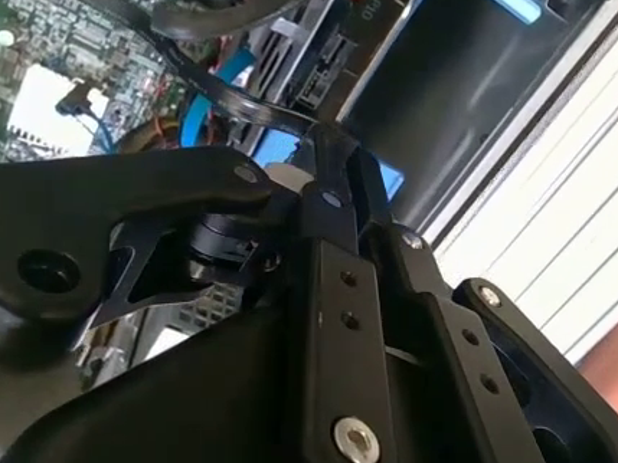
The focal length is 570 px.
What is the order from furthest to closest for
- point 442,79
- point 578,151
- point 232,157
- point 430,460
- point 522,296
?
point 522,296, point 578,151, point 442,79, point 232,157, point 430,460

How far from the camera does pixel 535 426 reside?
10.3cm

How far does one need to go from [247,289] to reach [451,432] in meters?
0.05

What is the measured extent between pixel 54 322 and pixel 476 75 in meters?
0.20

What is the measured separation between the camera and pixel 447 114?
0.751ft

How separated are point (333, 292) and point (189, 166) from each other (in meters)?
0.04

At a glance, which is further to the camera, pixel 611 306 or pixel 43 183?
pixel 611 306

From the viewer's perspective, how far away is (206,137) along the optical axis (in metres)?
0.22

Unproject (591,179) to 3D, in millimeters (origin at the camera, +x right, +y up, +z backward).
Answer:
(196, 37, -390)

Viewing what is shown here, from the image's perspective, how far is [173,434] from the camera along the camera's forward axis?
2.62 inches

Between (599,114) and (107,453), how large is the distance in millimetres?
382

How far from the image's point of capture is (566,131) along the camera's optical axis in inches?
14.54

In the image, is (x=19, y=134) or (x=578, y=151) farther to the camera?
(x=578, y=151)

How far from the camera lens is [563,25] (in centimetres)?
17.5

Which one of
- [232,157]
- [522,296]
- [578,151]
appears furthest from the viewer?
[522,296]

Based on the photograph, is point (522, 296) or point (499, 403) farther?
point (522, 296)

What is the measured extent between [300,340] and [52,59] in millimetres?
287

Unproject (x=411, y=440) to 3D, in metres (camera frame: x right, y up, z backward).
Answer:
(0.014, -0.029, -0.080)

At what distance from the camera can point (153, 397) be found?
6.9cm

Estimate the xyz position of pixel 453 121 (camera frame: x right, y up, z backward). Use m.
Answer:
(0.057, 0.044, -0.223)

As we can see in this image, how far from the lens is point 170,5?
29.2 cm

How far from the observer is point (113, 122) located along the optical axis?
1.072ft
